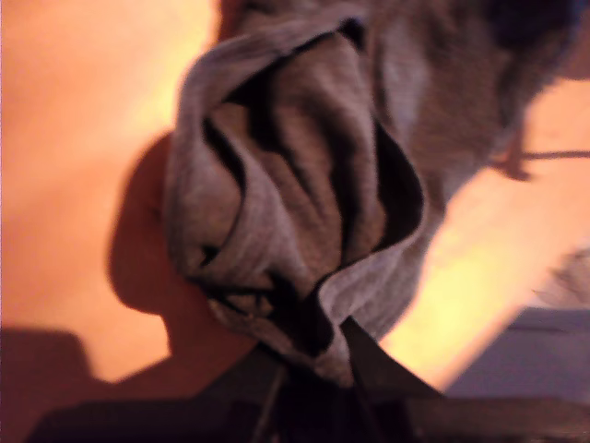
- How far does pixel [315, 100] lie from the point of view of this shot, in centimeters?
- 17.3 centimeters
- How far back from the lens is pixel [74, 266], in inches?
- 6.4 inches
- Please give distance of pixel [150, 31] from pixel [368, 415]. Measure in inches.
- 6.8 inches
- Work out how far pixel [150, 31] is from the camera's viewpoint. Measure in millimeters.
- 178 millimeters
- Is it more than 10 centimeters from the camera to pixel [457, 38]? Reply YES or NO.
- YES
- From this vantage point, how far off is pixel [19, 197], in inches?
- 6.2 inches
